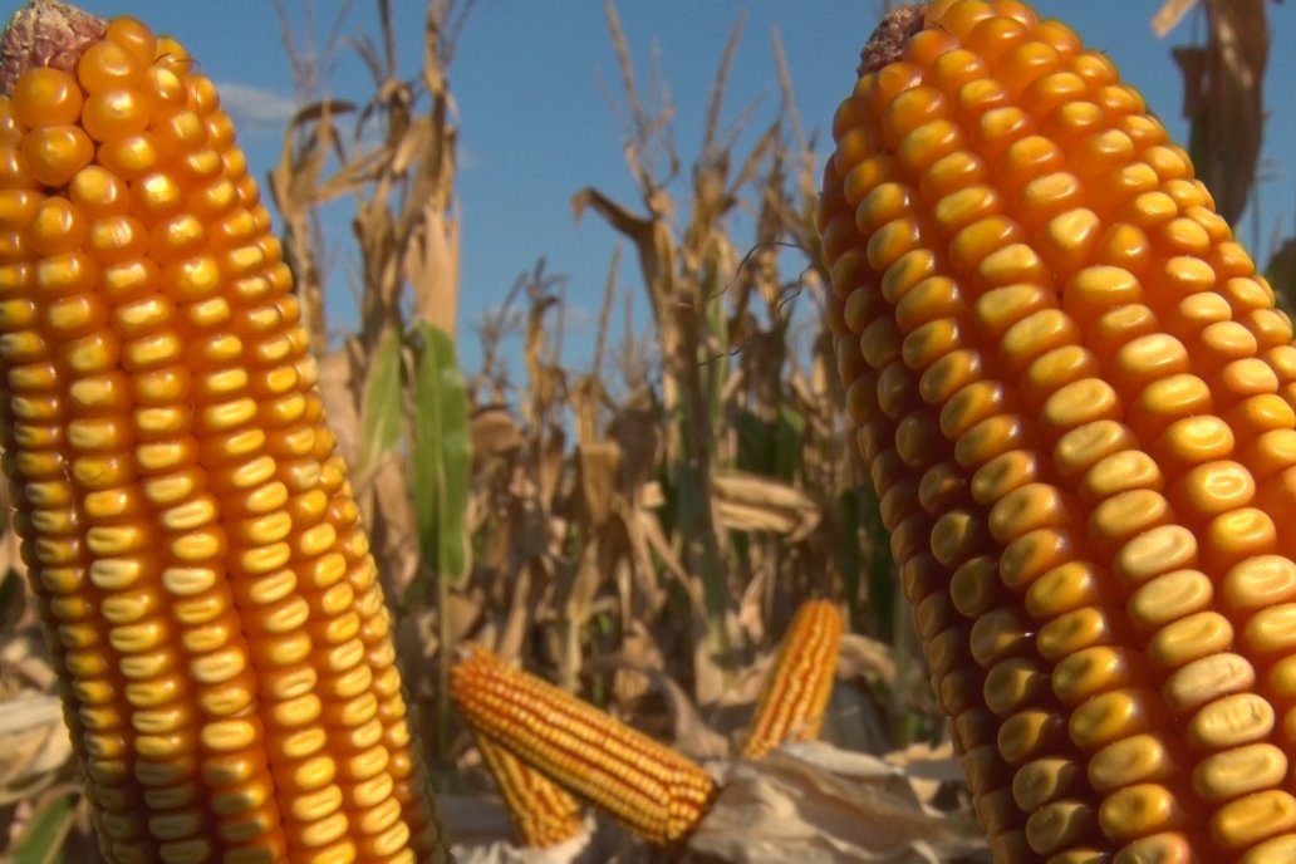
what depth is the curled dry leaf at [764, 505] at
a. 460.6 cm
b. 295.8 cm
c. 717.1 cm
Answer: b. 295.8 cm
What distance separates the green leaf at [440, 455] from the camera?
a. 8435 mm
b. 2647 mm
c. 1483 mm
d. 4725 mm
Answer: b. 2647 mm
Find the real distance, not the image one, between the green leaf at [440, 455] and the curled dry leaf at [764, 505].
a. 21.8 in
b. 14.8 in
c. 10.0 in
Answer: a. 21.8 in
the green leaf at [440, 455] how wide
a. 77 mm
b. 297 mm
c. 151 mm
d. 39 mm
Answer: a. 77 mm
